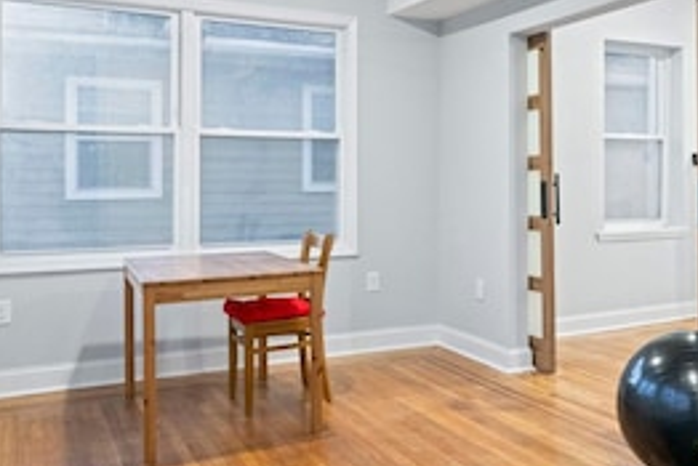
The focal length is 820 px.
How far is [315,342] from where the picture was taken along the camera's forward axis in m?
3.75

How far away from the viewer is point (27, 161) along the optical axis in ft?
16.1

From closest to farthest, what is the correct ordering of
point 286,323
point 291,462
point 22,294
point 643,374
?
point 643,374 → point 291,462 → point 286,323 → point 22,294

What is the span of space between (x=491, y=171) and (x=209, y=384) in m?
2.02

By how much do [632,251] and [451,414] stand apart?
263 centimetres

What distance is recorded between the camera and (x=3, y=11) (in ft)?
15.9

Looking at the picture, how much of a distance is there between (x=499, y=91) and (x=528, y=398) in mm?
1864

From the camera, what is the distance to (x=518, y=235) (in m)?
4.78

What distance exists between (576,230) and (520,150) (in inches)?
49.2

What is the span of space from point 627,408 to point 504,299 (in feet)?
6.80

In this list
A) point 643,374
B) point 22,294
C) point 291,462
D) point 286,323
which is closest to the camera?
point 643,374

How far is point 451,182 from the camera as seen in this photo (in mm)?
5466

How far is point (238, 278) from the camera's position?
11.6ft

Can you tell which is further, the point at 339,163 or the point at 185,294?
the point at 339,163

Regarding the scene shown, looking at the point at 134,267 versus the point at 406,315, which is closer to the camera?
the point at 134,267

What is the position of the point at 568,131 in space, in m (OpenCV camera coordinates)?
(1.58, -0.73, 5.69)

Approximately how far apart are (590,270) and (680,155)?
1.26 metres

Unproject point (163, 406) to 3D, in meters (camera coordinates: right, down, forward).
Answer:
(-0.87, 0.86, 4.41)

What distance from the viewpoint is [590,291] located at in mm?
5790

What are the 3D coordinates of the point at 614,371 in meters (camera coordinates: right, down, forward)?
(1.57, 0.83, 4.65)

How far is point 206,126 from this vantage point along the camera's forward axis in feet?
16.9

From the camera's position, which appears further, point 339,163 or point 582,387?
point 339,163

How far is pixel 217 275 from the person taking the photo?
357 centimetres
